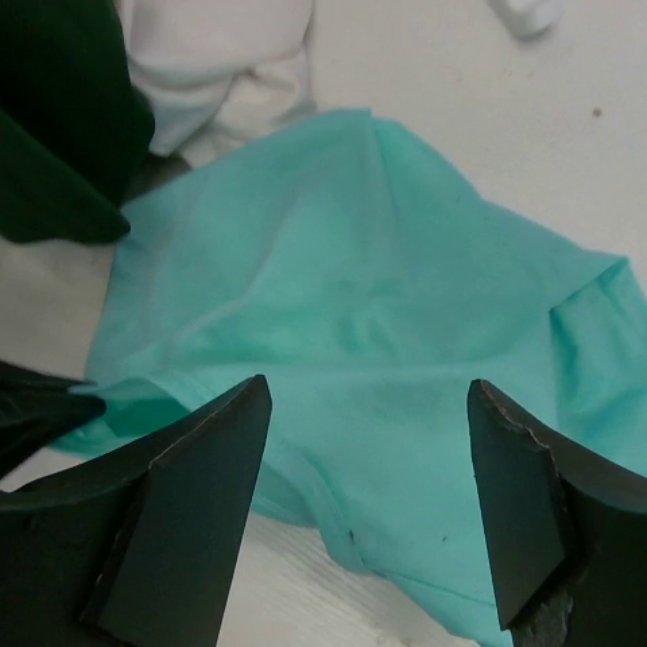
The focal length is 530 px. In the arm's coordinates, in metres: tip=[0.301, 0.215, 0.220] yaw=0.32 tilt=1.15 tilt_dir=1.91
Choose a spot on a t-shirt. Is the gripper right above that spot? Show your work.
T-shirt: pixel (390, 351)
Going straight down, the gripper lands at: (390, 425)
Error right in the image ≈ -0.001 m
Error up in the image ≈ 0.044 m
Image right, in the arm's axes = (cos(yaw), sin(yaw)) = (cos(0.32), sin(0.32)) = (0.949, 0.315)
Image up, in the arm's axes = (-sin(yaw), cos(yaw)) = (-0.315, 0.949)
Move = error right × image right + error up × image up = -0.001 × (0.949, 0.315) + 0.044 × (-0.315, 0.949) = (-0.015, 0.041) m
Target = tip + move = (0.301, 0.215) + (-0.015, 0.041) = (0.286, 0.256) m
Distance to move = √((-0.015)² + 0.041²) = 0.044 m
Lined up (within 0.02 m)? 0.044 ≥ 0.02, so no
